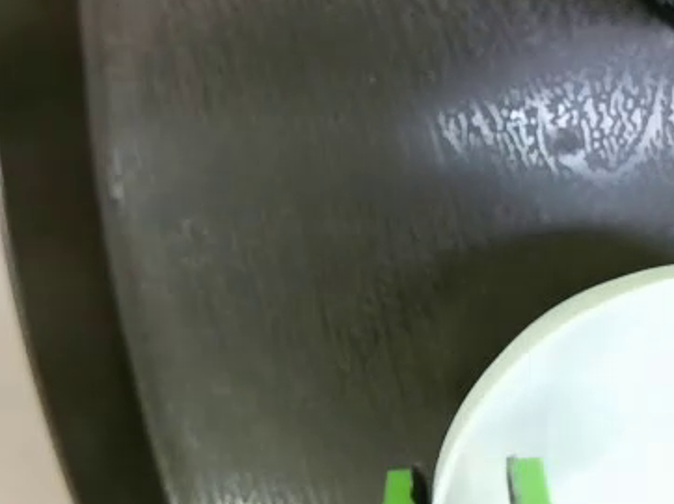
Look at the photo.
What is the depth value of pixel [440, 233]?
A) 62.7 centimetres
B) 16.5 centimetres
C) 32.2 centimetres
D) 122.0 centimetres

B) 16.5 centimetres

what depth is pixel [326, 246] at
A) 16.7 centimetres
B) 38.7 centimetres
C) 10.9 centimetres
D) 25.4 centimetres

A) 16.7 centimetres

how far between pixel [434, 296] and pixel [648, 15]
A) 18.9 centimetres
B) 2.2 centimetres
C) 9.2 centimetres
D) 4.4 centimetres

C) 9.2 centimetres

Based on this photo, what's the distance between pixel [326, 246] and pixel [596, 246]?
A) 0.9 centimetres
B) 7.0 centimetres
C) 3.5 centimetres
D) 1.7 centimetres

B) 7.0 centimetres

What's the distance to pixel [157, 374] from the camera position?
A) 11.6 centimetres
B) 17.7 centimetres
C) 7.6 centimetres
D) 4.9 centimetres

B) 17.7 centimetres

